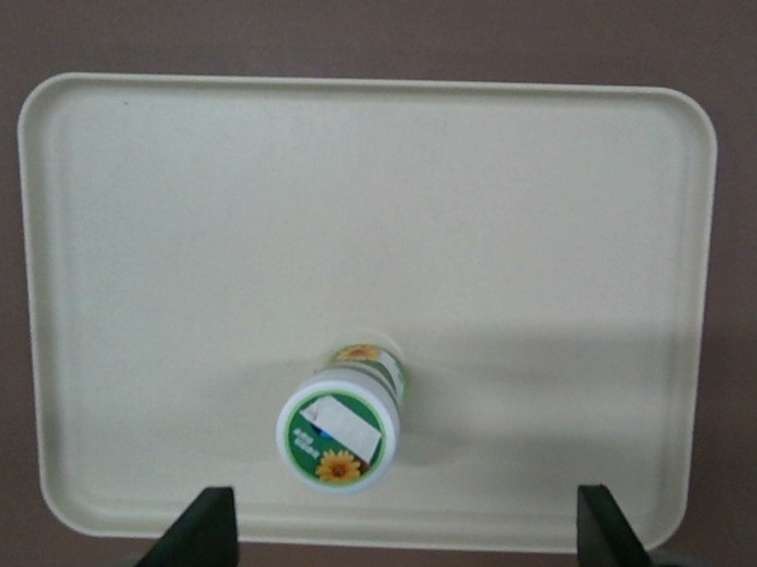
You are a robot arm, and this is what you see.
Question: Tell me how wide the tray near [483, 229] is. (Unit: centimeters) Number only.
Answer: 27.5

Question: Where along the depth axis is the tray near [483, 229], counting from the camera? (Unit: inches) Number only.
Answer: 13.1

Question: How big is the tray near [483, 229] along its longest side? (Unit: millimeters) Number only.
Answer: 388

